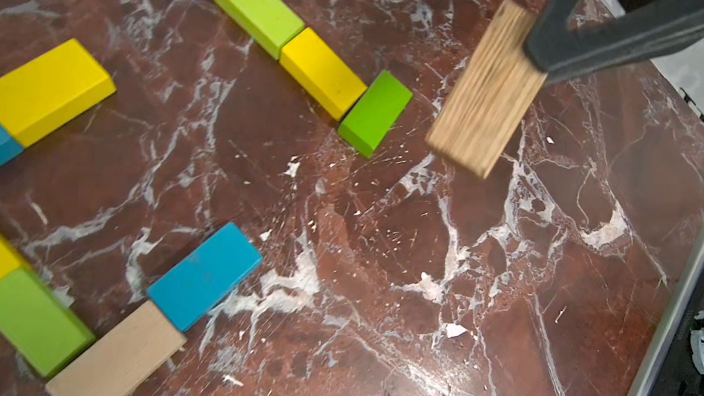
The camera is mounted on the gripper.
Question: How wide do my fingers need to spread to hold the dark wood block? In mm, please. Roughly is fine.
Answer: Approximately 29 mm

